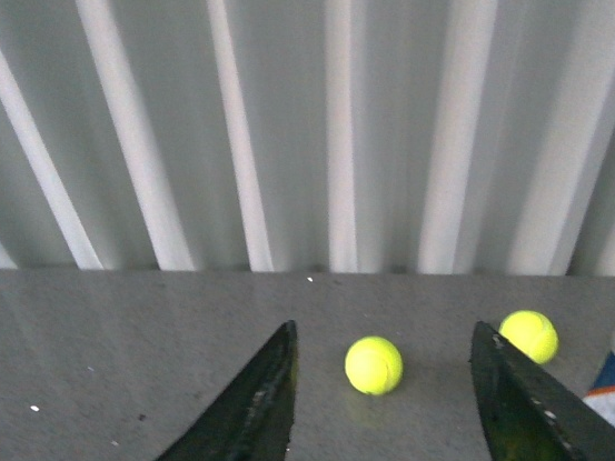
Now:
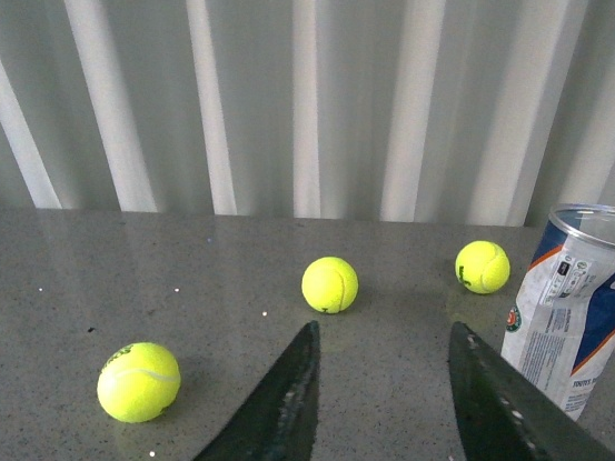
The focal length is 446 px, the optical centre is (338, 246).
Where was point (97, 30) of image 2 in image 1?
[134, 108]
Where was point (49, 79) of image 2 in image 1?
[88, 150]
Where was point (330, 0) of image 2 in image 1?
[365, 69]
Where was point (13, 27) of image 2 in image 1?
[55, 107]
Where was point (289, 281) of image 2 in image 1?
[331, 353]
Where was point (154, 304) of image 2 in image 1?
[199, 385]
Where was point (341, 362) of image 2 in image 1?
[389, 453]
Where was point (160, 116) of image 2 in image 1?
[196, 180]
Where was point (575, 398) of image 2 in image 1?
out of view
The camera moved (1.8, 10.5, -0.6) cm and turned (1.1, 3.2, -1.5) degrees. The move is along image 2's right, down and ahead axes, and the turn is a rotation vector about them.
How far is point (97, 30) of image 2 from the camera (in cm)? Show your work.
In image 1: (134, 108)
Lens distortion: small
Without the rotation = (134, 108) rotated by (-1.1, -3.2, 1.5) degrees = (108, 108)
Disparity in y = 108 − 30 = 78 px
Pixels from centre = 108 − 246 = -138 px
Depth = (focal length × move down − pixels from centre × move ahead) / disparity = (446 × 10.5 − (-138) × (-0.6)) / 78 = (4683 − 82.8) / 78 = 4600.2 / 78 = 59.0 cm
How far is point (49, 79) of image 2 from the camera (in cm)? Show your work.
In image 1: (88, 150)
Lens distortion: small
Without the rotation = (88, 150) rotated by (-1.1, -3.2, 1.5) degrees = (58, 149)
Disparity in y = 149 − 79 = 70 px
Pixels from centre = 149 − 246 = -97 px
Depth = (focal length × move down − pixels from centre × move ahead) / disparity = (446 × 10.5 − (-97) × (-0.6)) / 70 = (4683 − 58.2) / 70 = 4624.8 / 70 = 66.1 cm
